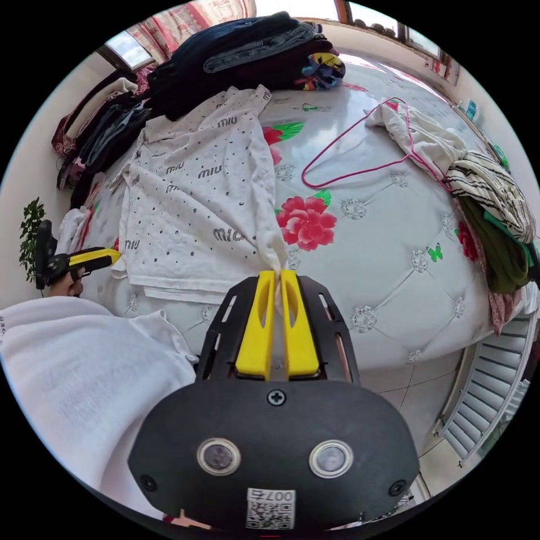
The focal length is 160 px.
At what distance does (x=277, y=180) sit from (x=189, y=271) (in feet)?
0.728

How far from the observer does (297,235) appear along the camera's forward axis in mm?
234

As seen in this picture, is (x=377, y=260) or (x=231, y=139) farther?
(x=231, y=139)

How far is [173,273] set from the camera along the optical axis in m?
0.255

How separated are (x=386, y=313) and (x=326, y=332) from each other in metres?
0.192

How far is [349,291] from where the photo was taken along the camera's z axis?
210mm

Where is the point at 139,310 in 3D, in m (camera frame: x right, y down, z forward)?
(-0.292, 0.076, 0.275)

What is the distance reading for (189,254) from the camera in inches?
10.06

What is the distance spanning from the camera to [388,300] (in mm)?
197

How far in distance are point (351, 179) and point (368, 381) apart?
1.108ft

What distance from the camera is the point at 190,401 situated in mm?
41

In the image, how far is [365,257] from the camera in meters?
0.212

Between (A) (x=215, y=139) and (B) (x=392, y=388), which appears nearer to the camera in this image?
(B) (x=392, y=388)

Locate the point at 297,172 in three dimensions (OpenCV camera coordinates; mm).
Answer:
(49, -185, 248)

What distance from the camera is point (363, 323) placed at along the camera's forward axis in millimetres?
200

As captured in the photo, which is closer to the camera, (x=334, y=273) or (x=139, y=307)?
(x=334, y=273)

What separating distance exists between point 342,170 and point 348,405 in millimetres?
324

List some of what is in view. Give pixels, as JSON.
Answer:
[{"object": "pink wire hanger", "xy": [360, 152]}]
